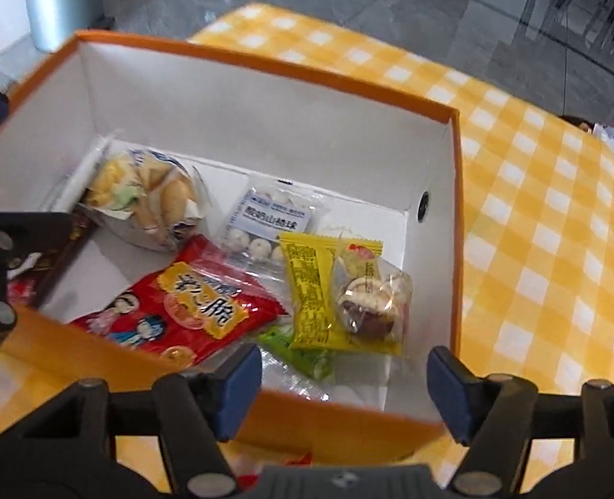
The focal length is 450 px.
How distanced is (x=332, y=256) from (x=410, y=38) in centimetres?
136.2

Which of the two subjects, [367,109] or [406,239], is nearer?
[367,109]

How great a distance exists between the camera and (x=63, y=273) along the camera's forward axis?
0.29 m

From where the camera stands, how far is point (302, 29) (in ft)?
1.70

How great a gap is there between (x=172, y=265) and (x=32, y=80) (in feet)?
0.54

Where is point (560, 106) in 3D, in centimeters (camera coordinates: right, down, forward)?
(86.0, -49.5, 132.5)

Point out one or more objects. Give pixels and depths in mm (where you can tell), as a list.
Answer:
- orange-rimmed box (444, 227)
- bench (535, 203): 399 mm

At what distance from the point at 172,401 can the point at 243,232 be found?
22.4 cm

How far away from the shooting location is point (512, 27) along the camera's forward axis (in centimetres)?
165.7

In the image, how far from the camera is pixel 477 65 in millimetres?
1372

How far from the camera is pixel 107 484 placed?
0.05 meters

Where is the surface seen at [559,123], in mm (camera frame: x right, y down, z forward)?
(311, -158, 486)

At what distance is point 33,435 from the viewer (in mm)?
66

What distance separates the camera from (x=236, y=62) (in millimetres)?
281

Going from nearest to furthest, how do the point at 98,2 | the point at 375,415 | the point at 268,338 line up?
the point at 375,415, the point at 268,338, the point at 98,2

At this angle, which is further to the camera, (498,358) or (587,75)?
(587,75)

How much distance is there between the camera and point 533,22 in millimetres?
1758

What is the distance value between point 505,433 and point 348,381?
212 millimetres
